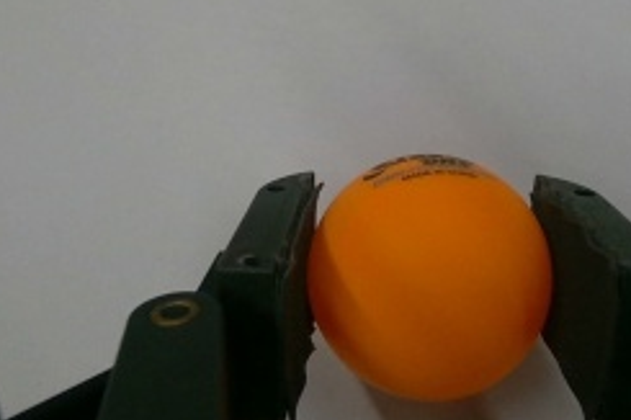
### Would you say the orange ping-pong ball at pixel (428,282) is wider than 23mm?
Yes.

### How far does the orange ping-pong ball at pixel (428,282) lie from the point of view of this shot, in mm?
72

